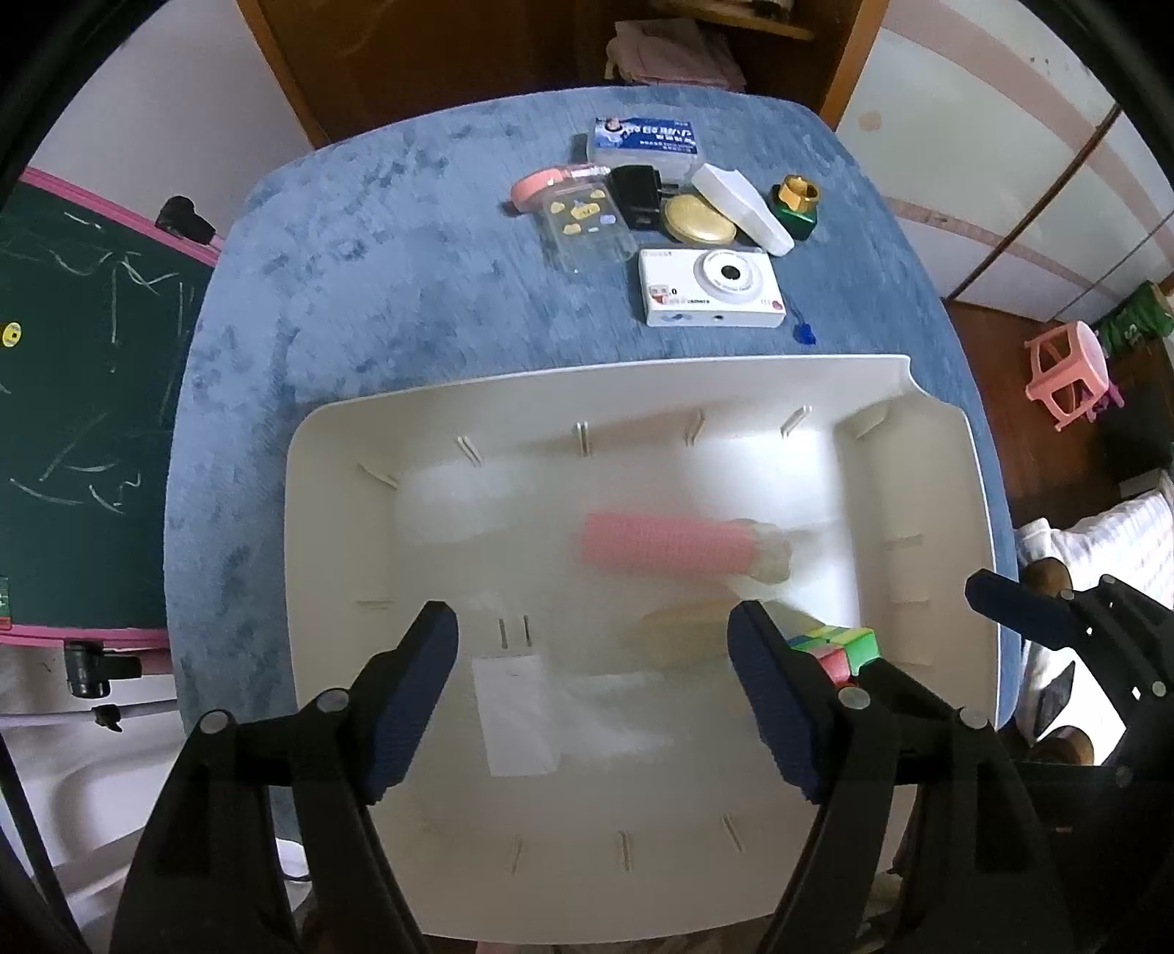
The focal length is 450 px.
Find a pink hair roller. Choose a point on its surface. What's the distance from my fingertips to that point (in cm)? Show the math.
Where the fingertips would meet: pixel (587, 608), depth ≈ 13.1 cm
Pink hair roller: pixel (665, 551), depth ≈ 23.1 cm
Forward = object depth − fingertip depth = 23.1 − 13.1 = 10.0 cm
Right of the fingertips ≈ 4.0 cm
Down from the fingertips ≈ -0.3 cm
Total distance = √(forward² + right² + down²) = √(10.0² + 4.0² + (-0.3)²) = 10.8 cm
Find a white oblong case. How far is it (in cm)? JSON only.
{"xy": [745, 210], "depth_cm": 25.4}
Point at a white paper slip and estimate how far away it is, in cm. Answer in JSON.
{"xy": [514, 716], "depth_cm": 17.0}
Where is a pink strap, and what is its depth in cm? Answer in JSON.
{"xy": [540, 186], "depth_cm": 24.9}
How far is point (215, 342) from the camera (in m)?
0.273
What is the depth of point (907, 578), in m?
0.210
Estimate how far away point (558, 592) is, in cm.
23.0
